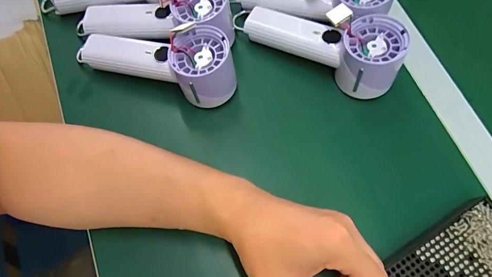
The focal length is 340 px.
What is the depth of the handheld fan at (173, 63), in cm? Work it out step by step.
Endpoints: (77, 61), (230, 48)
Physical span ~ 17.1 cm
Apparent span = sqrt((230 - 77)**2 + (61 - 48)**2) = 154 px
Depth = focal length * physical span / apparent span = 340 * 17.1 / 154 = 37.8 cm
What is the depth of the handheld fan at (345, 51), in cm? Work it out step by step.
Endpoints: (253, 8), (395, 79)
Physical span ~ 17.8 cm
Apparent span = sqrt((395 - 253)**2 + (79 - 8)**2) = 159 px
Depth = focal length * physical span / apparent span = 340 * 17.8 / 159 = 38.1 cm
